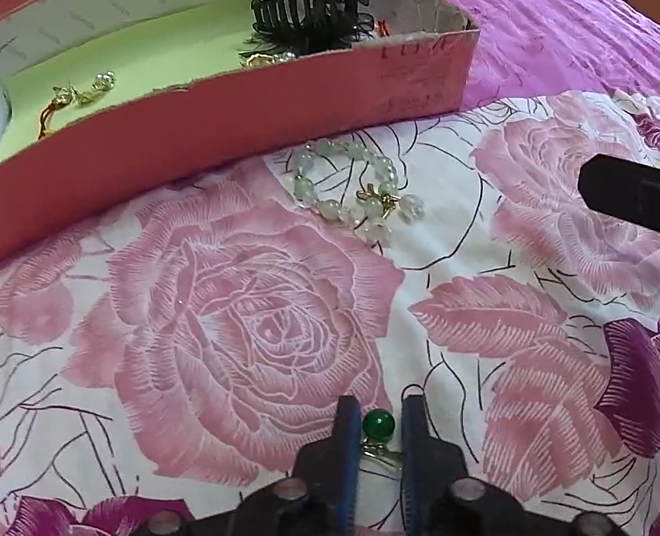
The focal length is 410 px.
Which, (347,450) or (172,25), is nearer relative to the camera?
(347,450)

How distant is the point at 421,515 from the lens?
0.070 meters

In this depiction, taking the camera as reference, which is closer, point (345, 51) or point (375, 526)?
point (375, 526)

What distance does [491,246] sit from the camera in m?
0.153

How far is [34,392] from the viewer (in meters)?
0.111

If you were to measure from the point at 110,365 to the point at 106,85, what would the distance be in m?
0.188

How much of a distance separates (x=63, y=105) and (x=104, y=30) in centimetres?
6.2

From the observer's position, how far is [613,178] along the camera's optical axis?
100 millimetres

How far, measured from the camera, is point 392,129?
0.194 meters

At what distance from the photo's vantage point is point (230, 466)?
10.4 centimetres

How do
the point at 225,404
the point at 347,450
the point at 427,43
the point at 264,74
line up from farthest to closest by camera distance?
1. the point at 427,43
2. the point at 264,74
3. the point at 225,404
4. the point at 347,450

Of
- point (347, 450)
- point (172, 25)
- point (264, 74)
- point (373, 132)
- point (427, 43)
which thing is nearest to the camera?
point (347, 450)

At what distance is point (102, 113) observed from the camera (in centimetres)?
12.1

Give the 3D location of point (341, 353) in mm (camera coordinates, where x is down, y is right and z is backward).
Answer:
(27, 4, -127)

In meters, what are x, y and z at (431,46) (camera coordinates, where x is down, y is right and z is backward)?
(-0.103, 0.043, -0.164)

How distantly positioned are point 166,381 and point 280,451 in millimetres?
42

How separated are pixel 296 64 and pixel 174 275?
90mm

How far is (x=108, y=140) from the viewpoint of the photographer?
5.17 inches

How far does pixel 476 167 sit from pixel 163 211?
14.0cm

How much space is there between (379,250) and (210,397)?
8.0 cm

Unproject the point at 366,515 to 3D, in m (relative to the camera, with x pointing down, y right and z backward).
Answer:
(0.067, 0.008, -0.096)

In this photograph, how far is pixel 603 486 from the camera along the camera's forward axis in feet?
0.294

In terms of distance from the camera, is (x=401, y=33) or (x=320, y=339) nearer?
(x=320, y=339)
